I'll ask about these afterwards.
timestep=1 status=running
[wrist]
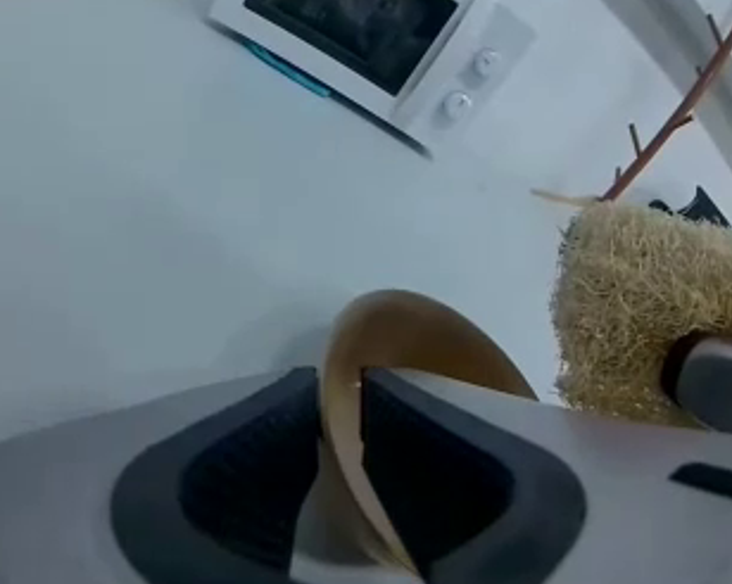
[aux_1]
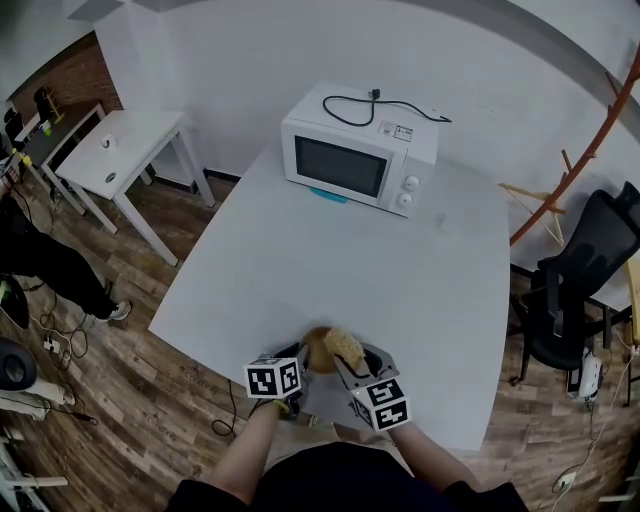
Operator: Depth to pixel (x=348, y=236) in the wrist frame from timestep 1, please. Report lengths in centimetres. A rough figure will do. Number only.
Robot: 26
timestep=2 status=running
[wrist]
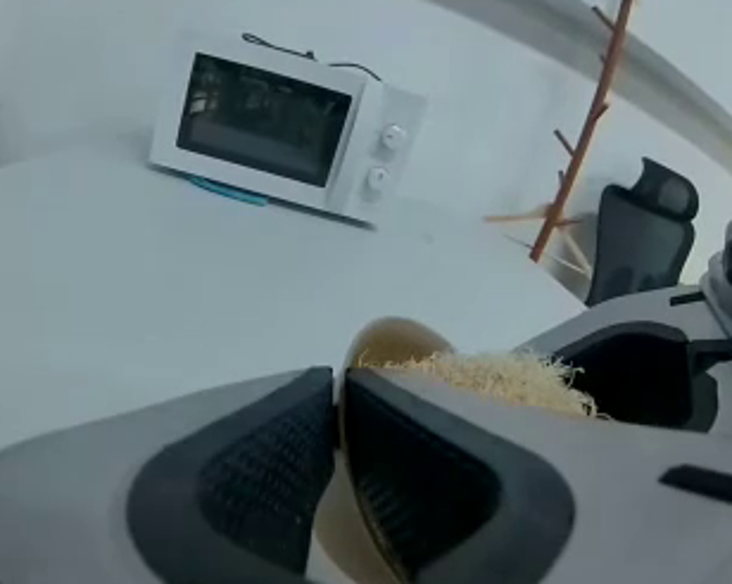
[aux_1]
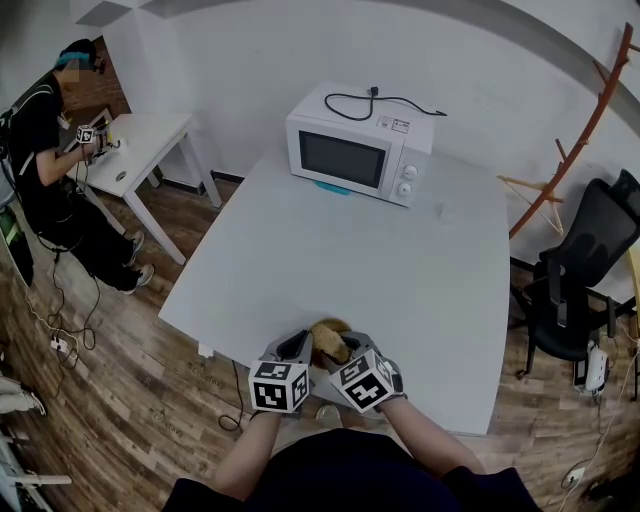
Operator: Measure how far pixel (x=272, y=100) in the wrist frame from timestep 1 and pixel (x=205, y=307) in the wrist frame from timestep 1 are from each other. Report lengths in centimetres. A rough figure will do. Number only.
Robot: 29
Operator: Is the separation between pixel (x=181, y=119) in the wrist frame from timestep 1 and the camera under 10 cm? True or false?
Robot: false
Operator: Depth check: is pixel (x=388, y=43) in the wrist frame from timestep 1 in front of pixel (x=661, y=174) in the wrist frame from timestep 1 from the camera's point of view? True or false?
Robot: true
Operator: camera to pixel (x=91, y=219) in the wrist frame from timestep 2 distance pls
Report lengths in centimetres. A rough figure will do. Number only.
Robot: 34
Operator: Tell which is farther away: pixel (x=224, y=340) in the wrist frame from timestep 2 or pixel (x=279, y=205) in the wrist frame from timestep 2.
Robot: pixel (x=279, y=205) in the wrist frame from timestep 2
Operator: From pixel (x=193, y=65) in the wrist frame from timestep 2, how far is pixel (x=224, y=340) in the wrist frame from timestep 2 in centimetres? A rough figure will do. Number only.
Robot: 44
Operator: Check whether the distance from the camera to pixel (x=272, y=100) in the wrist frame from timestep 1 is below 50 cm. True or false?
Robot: true
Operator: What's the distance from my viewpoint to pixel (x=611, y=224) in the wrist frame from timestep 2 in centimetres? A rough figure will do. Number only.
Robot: 111
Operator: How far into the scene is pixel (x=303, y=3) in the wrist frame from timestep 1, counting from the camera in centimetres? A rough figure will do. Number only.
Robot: 38
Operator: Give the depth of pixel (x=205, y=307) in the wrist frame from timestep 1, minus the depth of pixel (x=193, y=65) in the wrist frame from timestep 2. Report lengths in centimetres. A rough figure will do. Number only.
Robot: -29
